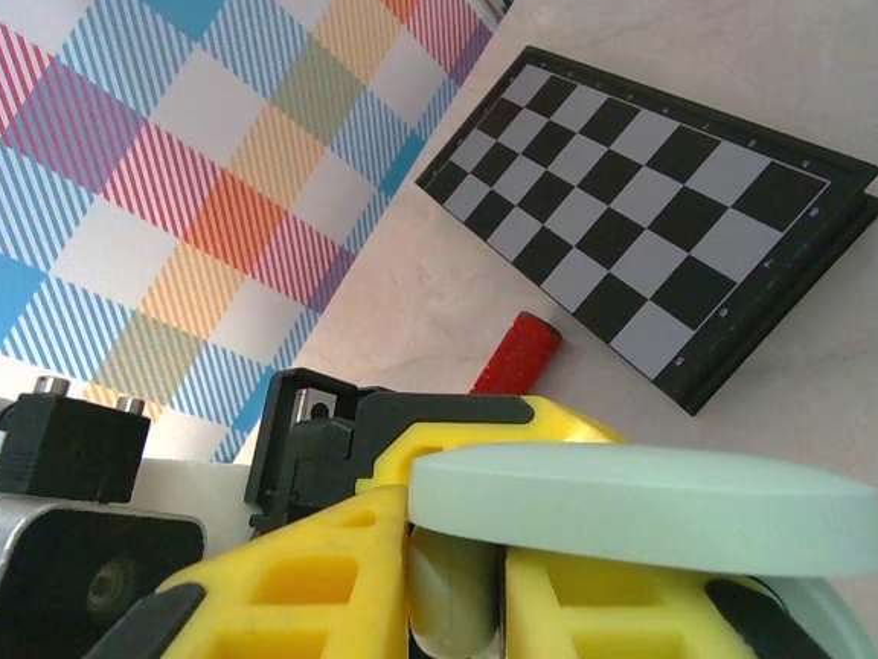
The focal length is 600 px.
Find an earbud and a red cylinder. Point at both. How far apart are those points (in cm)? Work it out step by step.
Earbud: pixel (456, 598), depth ~ 8.3 cm
Red cylinder: pixel (517, 356), depth ~ 45.8 cm
Gap across the image ~ 5.4 cm
Depth gap = 45.8 - 8.3 = 37.5 cm
Total distance = sqrt(gap across the image**2 + depth gap**2) = sqrt(5.4**2 + 37.5**2) = 37.9 cm
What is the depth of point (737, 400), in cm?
37.7
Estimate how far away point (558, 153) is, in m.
0.510
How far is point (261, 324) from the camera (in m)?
0.717
